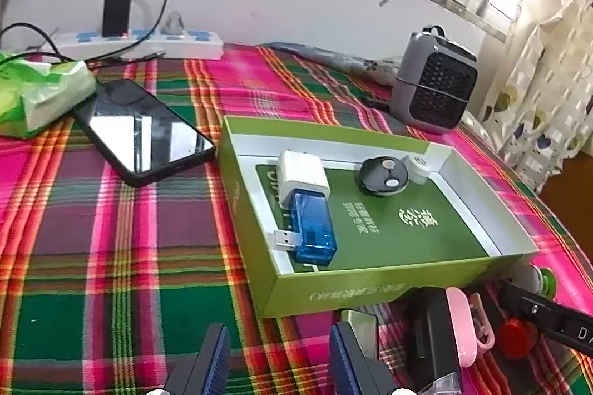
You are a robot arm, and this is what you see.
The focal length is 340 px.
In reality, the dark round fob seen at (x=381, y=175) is 0.042 m wide.
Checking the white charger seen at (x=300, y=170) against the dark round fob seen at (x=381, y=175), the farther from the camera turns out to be the dark round fob.
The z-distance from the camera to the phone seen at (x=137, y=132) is 0.239 m.
